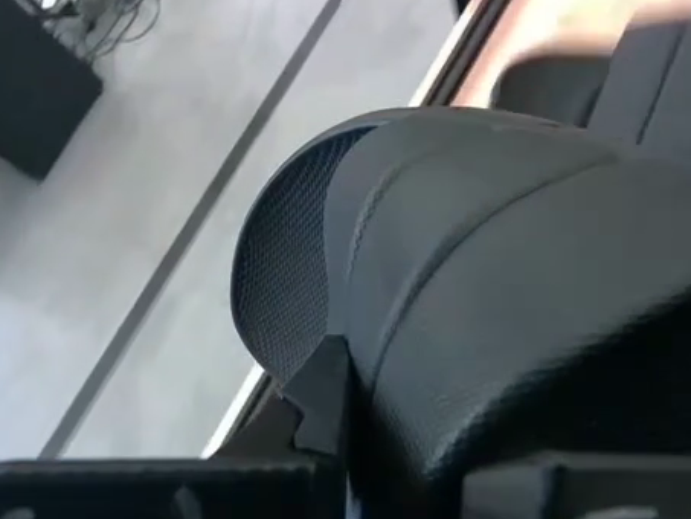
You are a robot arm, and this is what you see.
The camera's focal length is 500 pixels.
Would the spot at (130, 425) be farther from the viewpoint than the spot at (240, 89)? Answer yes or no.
No.
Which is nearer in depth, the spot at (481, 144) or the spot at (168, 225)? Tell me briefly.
It looks like the spot at (481, 144) is nearer.
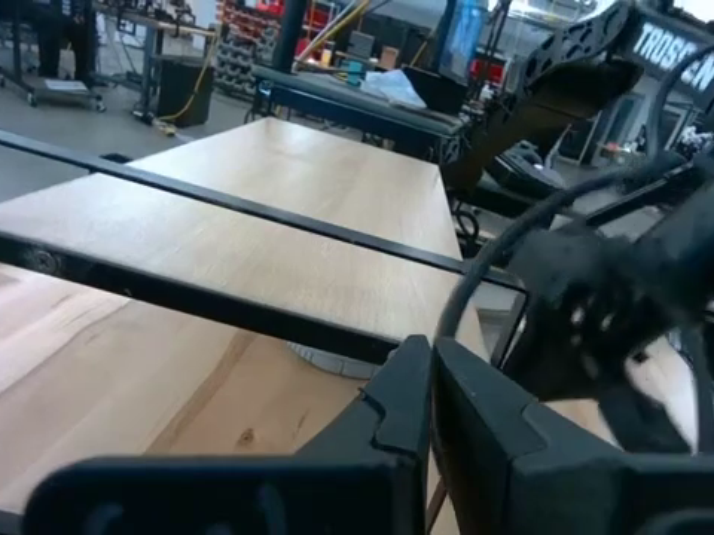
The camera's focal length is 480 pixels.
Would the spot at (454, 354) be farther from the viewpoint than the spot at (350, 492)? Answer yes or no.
Yes.
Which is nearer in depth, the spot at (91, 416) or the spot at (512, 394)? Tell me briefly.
It looks like the spot at (512, 394) is nearer.
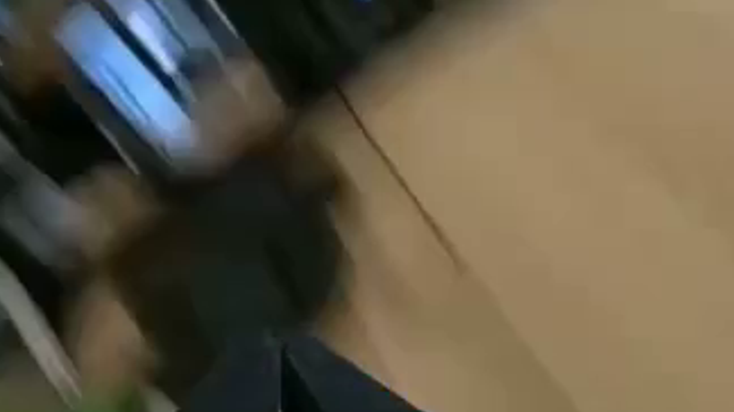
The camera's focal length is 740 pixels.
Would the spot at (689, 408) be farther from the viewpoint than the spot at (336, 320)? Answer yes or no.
No.
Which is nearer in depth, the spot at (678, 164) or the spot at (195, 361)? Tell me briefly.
It looks like the spot at (678, 164) is nearer.
